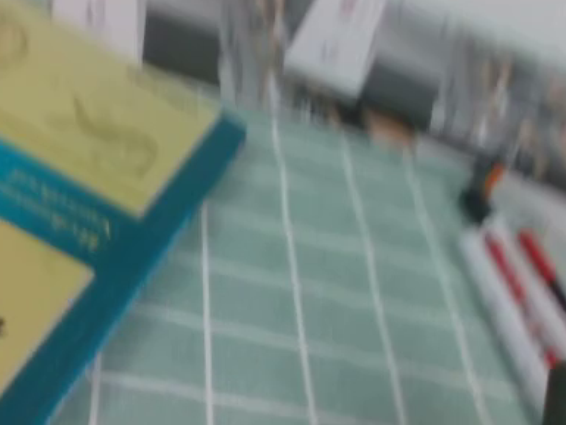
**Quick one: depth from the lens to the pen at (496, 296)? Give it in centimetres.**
49.0 centimetres

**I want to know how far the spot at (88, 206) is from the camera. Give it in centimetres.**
39.2 centimetres

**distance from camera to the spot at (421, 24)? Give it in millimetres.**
728 millimetres

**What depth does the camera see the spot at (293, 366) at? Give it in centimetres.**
40.3 centimetres

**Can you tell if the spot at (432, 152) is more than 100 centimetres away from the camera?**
No

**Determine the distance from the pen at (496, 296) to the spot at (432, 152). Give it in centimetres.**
13.3 centimetres

